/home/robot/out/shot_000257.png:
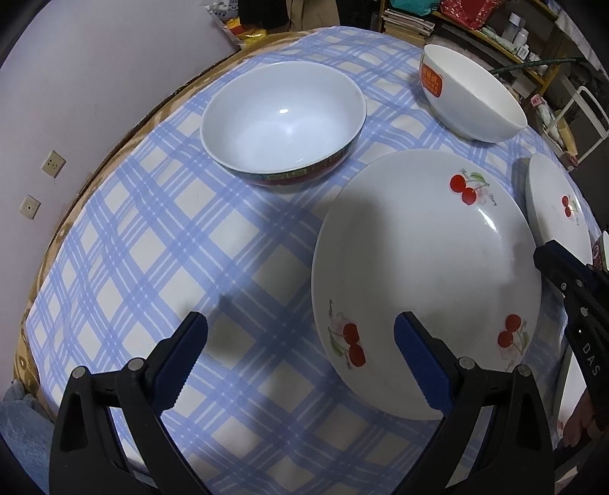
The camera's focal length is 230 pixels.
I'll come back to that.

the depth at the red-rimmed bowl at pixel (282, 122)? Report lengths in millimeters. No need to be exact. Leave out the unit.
177
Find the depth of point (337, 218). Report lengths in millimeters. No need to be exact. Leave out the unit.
137
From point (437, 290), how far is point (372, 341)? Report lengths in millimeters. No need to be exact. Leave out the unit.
60
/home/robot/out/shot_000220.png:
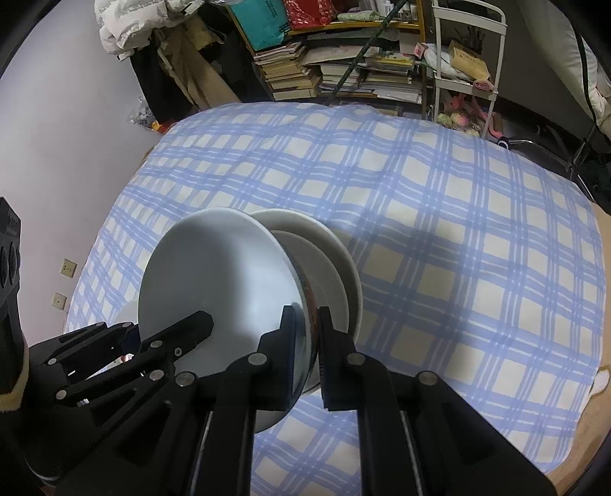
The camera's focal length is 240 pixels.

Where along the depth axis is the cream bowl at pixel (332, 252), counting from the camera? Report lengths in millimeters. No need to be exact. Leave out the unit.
147
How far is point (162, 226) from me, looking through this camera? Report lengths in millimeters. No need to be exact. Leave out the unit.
296
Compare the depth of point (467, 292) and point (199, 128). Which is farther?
point (199, 128)
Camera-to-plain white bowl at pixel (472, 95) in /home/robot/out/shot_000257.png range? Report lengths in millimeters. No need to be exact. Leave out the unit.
126
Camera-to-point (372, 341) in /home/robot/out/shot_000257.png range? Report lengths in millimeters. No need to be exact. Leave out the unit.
141
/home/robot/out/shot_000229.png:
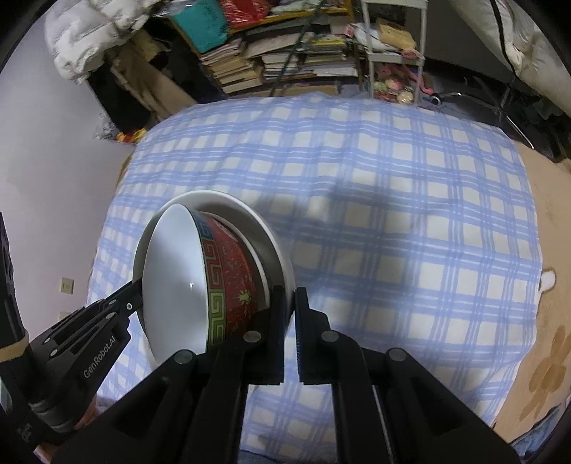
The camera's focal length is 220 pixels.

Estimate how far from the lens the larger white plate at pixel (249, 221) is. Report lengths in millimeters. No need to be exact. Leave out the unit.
133
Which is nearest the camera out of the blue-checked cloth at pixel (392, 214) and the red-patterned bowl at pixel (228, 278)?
red-patterned bowl
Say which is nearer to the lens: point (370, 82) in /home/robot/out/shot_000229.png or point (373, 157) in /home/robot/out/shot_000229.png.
point (373, 157) in /home/robot/out/shot_000229.png
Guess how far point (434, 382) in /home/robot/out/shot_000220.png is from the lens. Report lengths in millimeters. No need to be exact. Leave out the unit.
61
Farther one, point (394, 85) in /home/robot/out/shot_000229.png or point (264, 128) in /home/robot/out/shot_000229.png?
point (394, 85) in /home/robot/out/shot_000229.png
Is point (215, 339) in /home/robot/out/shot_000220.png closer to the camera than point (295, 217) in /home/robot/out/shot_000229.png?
yes
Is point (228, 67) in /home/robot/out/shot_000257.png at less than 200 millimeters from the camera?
no
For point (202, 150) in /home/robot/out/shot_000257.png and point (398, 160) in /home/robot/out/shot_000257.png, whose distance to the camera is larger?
point (202, 150) in /home/robot/out/shot_000257.png
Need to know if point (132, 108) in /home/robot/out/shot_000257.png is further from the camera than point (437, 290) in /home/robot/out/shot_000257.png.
yes
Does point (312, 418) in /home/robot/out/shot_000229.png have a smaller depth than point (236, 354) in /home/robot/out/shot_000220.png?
no
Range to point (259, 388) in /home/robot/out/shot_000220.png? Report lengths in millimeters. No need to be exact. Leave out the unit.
67
